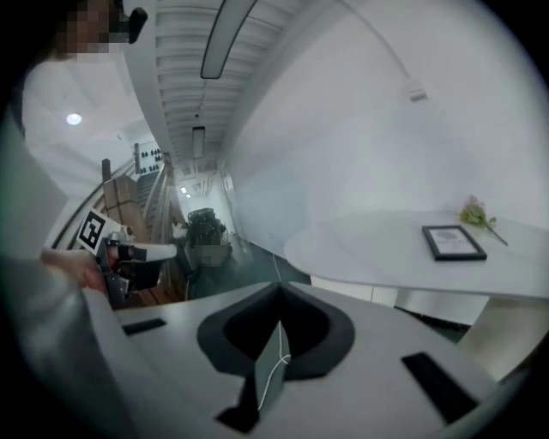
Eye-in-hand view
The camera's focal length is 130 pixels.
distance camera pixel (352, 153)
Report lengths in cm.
About 68.9 cm
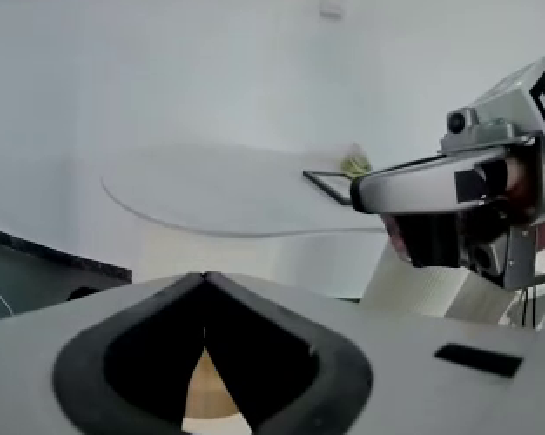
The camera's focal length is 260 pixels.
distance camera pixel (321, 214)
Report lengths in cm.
About 55.9 cm
